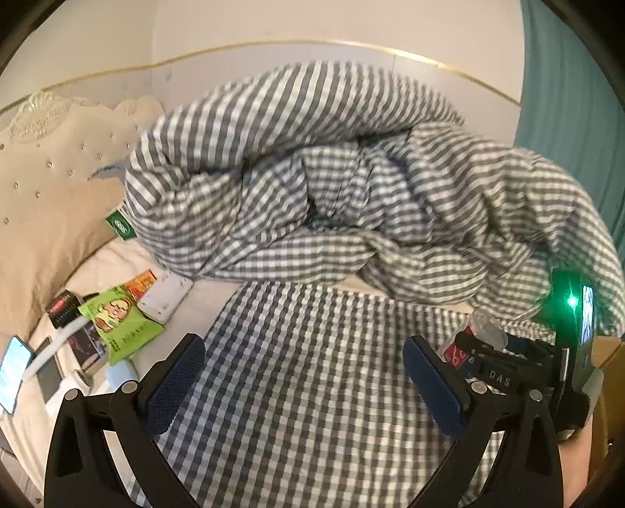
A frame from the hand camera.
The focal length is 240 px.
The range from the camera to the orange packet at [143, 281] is 39 centimetres.
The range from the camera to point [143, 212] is 24 centimetres.
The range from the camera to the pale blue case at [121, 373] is 24 centimetres.
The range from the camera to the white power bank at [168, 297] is 36 centimetres.
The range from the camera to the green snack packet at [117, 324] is 27 centimetres.
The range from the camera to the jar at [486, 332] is 21 centimetres.
